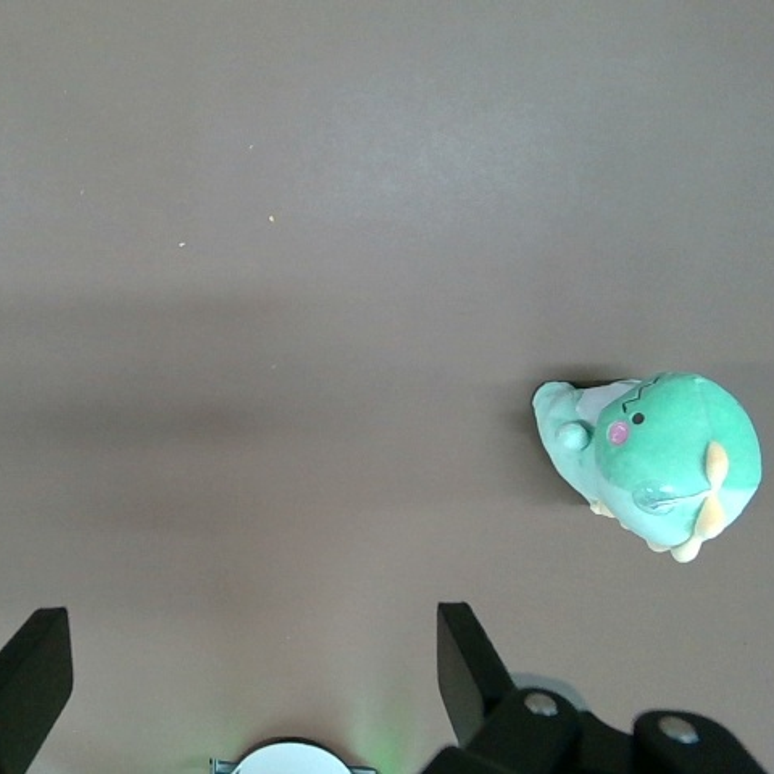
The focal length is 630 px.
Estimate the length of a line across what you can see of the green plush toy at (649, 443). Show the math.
Physical size ≈ 18.0 cm
Endpoints: (557, 382), (743, 506)
Apparent size = √((743 − 557)² + (506 − 382)²) = 224 px
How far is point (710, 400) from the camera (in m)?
0.41
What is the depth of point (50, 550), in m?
0.64
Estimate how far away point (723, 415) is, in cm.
41.0
